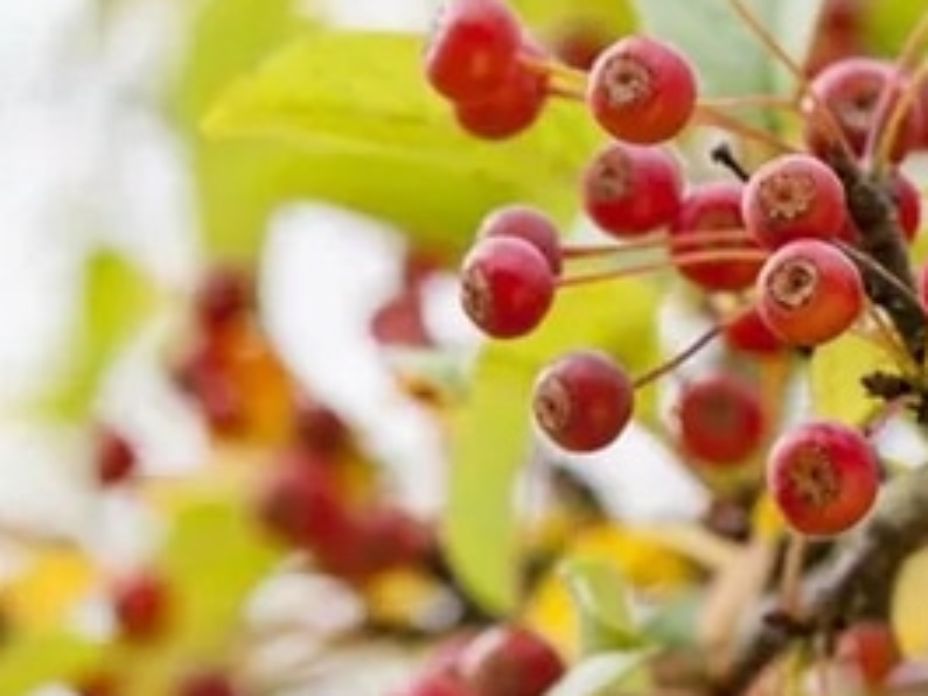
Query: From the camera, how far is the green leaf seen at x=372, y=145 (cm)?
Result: 47.9
